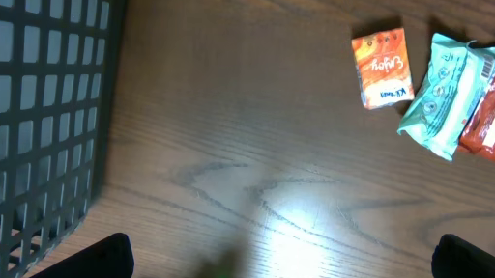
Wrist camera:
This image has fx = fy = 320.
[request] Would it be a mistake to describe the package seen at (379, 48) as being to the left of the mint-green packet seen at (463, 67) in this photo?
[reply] No.
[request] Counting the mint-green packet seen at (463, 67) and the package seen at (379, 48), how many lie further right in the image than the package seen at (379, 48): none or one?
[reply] One.
